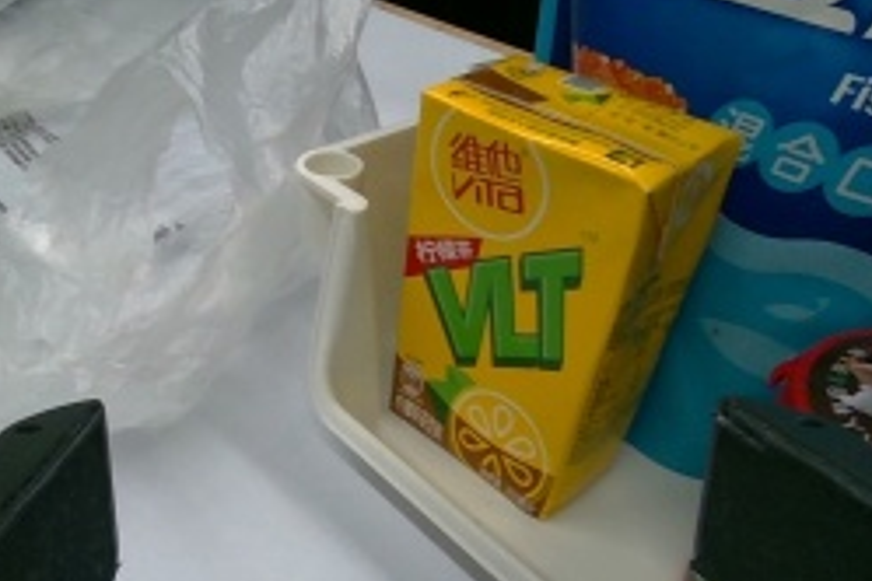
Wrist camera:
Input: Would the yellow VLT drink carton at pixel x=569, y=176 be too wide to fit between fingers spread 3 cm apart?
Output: Yes.
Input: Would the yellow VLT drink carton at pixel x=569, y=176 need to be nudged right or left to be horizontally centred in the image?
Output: Left.
